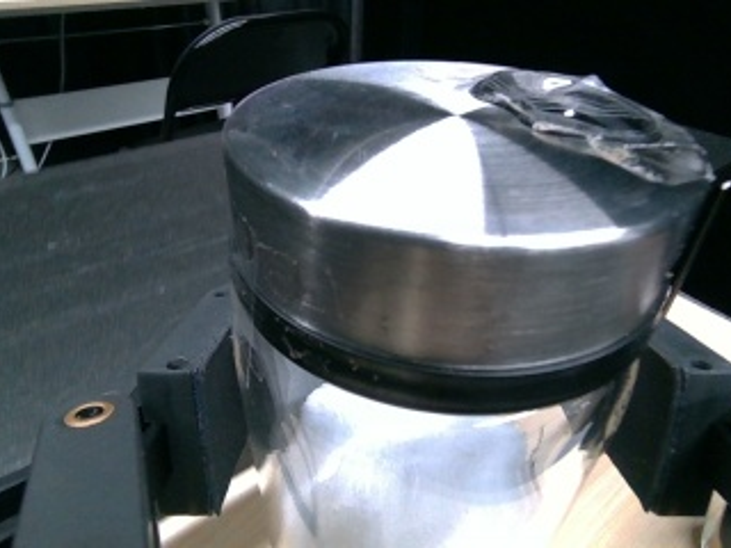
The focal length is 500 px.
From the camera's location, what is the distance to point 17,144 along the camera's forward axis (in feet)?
5.21

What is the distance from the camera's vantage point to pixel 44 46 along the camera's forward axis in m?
1.61

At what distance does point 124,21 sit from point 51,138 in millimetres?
456

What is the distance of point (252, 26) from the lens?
85.6cm

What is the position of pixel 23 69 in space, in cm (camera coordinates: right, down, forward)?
(-111.2, -66.7, 161.6)

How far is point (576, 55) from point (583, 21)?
0.202 ft

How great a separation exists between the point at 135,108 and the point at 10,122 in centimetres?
36.7

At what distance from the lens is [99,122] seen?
166.6 centimetres

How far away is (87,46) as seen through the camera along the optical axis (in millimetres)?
1656

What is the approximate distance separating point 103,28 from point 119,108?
0.845 feet

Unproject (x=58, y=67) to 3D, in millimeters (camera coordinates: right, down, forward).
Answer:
(-1027, -692, 1658)

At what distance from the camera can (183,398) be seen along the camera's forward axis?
0.07 metres

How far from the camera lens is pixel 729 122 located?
2.652 feet

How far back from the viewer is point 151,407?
6.8cm

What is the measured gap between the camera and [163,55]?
69.94 inches

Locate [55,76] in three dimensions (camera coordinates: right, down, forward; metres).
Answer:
(-1.041, -0.665, 1.669)

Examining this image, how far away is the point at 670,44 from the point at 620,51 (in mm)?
89
